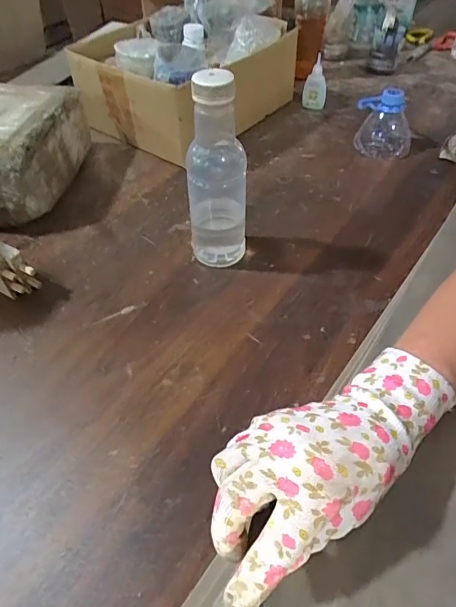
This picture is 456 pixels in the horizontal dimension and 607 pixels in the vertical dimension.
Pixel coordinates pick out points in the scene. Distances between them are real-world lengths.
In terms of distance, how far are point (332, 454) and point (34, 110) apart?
57.6cm

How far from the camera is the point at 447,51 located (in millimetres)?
918

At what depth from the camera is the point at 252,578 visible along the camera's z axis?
0.23m

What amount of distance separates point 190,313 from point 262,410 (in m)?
0.14

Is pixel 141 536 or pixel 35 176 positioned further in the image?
pixel 35 176

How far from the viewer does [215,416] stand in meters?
0.40

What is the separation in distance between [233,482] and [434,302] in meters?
0.20

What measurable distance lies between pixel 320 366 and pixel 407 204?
0.31 meters

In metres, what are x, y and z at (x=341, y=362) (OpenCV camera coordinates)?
(0.114, 0.059, 0.438)

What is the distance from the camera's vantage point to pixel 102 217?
59.3 cm

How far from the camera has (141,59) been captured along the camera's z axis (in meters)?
0.61

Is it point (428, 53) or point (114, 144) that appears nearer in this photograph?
point (114, 144)

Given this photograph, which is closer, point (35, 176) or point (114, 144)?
point (35, 176)

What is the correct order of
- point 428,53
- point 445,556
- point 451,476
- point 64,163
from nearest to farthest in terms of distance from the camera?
1. point 445,556
2. point 451,476
3. point 64,163
4. point 428,53

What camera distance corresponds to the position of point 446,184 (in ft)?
2.09

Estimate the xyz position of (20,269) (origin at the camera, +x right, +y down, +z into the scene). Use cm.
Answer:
(-22.4, -3.7, 47.5)

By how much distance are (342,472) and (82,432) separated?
0.838 feet

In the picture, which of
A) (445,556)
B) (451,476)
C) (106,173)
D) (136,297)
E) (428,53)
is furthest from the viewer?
(428,53)

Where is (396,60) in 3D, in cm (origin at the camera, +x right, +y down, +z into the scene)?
(33.6, -48.5, 87.5)

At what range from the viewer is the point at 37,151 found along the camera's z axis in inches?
21.08

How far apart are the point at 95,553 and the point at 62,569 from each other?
0.03m

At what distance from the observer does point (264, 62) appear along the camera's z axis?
0.68 metres

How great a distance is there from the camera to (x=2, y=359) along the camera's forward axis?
44.5cm
